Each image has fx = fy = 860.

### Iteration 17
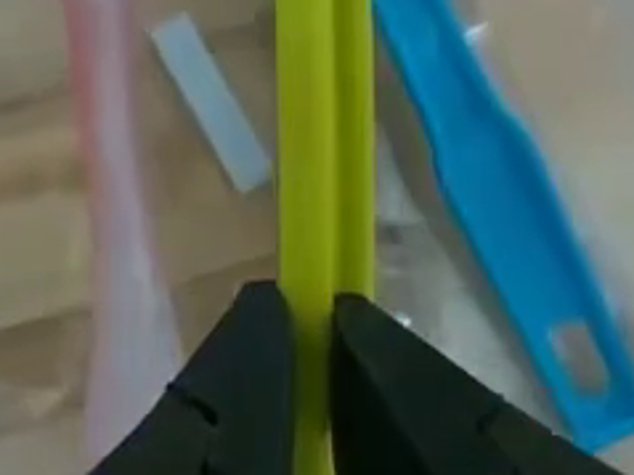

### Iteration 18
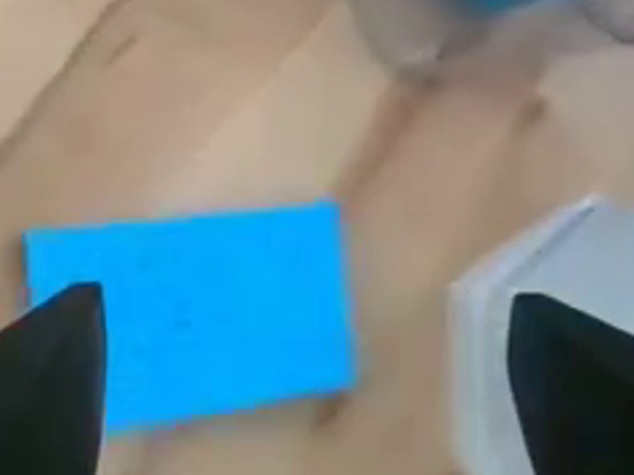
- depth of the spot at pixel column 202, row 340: 27.7 cm.
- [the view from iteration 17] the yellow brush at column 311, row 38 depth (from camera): 10.1 cm.
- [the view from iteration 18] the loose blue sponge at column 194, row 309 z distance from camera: 27.6 cm.
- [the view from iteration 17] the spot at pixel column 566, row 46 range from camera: 19.5 cm.
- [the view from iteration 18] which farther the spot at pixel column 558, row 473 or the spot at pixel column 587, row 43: The spot at pixel column 587, row 43.
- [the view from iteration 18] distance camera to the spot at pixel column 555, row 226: 34.1 cm.
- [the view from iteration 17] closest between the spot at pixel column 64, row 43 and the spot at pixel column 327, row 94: The spot at pixel column 327, row 94.
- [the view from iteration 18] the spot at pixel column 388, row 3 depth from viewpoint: 32.7 cm.
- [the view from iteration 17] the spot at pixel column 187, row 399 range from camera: 7.5 cm.
